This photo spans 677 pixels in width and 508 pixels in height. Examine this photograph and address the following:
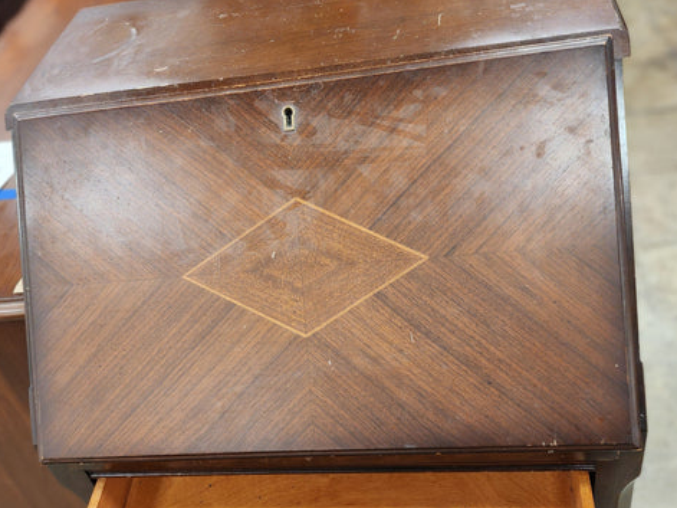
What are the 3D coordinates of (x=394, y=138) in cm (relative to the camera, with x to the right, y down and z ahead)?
(7, -14, 90)

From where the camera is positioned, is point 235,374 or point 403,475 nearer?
point 235,374

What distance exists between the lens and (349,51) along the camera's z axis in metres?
0.94

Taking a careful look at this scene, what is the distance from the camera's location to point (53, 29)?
65.8 inches

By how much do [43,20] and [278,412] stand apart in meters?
1.29

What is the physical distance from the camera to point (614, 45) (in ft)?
2.83

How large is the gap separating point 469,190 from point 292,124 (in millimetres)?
234

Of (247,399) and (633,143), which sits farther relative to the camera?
(633,143)

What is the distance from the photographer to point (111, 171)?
3.15 feet

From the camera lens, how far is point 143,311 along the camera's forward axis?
93 cm

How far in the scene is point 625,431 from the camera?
815mm

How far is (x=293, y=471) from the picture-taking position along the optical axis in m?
0.94

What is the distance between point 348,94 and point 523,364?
39 cm

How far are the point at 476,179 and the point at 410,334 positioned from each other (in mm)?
201

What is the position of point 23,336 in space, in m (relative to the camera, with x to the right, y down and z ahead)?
(-0.48, 0.12, 1.09)

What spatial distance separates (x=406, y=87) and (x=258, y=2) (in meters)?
0.34

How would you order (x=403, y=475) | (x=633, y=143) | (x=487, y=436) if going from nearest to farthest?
1. (x=487, y=436)
2. (x=403, y=475)
3. (x=633, y=143)

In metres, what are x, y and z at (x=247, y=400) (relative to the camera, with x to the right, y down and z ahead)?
(-0.11, 0.18, 0.89)

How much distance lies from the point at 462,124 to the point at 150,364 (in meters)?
0.49

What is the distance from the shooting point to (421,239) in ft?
2.89

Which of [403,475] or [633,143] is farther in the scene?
[633,143]

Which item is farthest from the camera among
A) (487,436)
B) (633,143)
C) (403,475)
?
(633,143)

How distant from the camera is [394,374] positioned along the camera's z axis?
864mm
